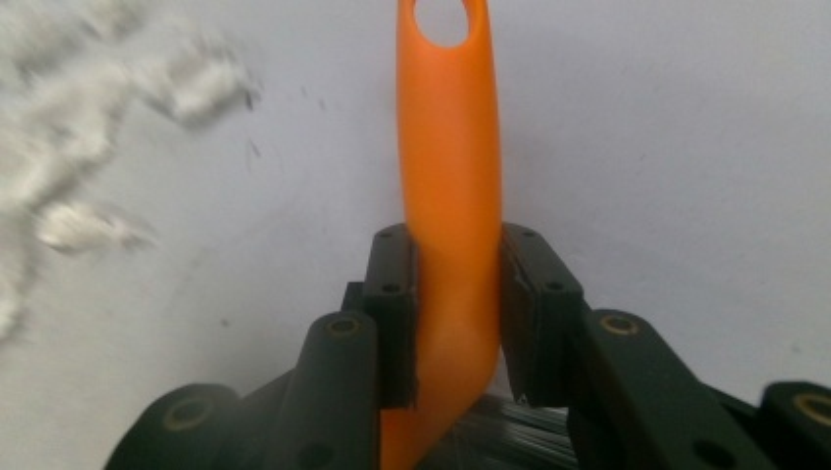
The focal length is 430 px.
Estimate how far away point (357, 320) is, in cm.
7.1
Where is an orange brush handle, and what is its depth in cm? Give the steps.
Position in the image: (449, 167)
Edges: (437, 437), (453, 48)
Apparent size = √((453 - 437)² + (437 - 48)²) = 389 px
True size ≈ 8.1 cm
Depth = focal length × true size / apparent size = 430 × 8.1 / 389 = 9.0 cm
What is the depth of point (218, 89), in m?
0.169
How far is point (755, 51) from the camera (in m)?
0.156
